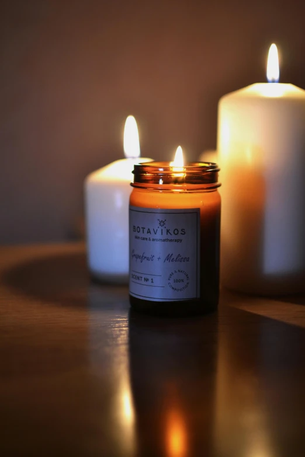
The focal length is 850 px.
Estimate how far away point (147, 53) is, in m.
0.874
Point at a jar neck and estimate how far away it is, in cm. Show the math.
Location: (176, 177)
Opposite edges: (134, 175), (217, 177)
Span in the image = √((217 - 134)² + (177 - 175)²) = 83 px
Real span ≈ 6.0 cm
Depth = focal length × real span / span in the image = 850 × 6.0 / 83 = 61.4 cm
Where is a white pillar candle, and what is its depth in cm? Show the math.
Location: (111, 212)
Opposite edges: (102, 279), (129, 116)
Span in the image = √((129 - 102)² + (279 - 116)²) = 165 px
Real span ≈ 13.9 cm
Depth = focal length × real span / span in the image = 850 × 13.9 / 165 = 71.6 cm
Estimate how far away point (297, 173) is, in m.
0.660
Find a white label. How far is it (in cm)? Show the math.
Location: (164, 254)
Opposite edges: (162, 209), (166, 300)
Span in the image = √((166 - 162)² + (300 - 209)²) = 91 px
Real span ≈ 6.5 cm
Depth = focal length × real span / span in the image = 850 × 6.5 / 91 = 60.7 cm
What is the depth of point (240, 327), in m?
0.596
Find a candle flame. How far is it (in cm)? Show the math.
Location: (131, 138)
Opposite edges: (130, 115), (132, 158)
Span in the image = √((132 - 130)² + (158 - 115)²) = 43 px
Real span ≈ 3.7 cm
Depth = focal length × real span / span in the image = 850 × 3.7 / 43 = 73.1 cm
